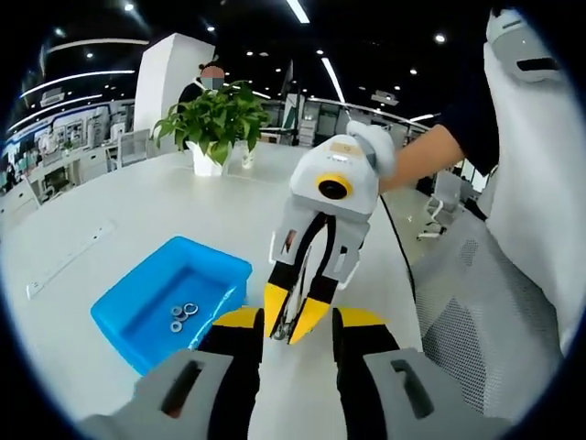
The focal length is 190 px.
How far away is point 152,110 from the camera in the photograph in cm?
206.1

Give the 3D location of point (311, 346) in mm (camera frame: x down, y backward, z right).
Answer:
(138, -179, 17)

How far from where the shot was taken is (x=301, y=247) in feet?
0.586

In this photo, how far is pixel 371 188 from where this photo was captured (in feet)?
0.468

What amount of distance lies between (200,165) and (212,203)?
25.8cm

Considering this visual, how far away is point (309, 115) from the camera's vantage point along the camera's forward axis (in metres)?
4.857

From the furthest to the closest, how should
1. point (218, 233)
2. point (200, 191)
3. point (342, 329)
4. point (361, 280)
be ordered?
point (200, 191), point (218, 233), point (361, 280), point (342, 329)

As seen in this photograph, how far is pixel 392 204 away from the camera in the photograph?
3052 mm

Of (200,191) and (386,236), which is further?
(200,191)

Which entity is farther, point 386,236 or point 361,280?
point 386,236

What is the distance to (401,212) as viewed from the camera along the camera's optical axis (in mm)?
2798

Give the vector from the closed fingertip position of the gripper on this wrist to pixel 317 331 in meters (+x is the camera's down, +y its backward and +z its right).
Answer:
(0.070, -0.083, 0.021)

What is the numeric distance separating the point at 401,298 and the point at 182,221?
431mm

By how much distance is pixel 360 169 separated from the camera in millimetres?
132

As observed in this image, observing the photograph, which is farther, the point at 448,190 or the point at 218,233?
the point at 448,190

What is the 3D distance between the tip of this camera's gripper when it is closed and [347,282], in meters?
0.062

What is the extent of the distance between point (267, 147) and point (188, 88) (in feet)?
2.985

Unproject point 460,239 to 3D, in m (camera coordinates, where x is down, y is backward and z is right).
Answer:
(0.031, -0.234, 0.271)

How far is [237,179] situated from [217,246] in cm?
38.2

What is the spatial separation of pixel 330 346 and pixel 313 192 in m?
0.166

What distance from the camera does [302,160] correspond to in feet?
0.471

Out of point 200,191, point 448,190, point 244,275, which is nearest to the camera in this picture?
point 244,275

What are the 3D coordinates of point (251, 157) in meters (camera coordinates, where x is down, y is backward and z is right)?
(-0.261, -0.748, -0.185)

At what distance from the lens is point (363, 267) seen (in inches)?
12.48

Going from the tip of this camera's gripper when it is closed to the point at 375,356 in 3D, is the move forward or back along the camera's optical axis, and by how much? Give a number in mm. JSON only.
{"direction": "back", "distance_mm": 61}

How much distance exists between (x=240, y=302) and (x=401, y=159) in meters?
0.286

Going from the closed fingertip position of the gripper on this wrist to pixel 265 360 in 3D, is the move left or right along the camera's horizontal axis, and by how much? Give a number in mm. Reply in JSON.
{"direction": "left", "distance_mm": 35}
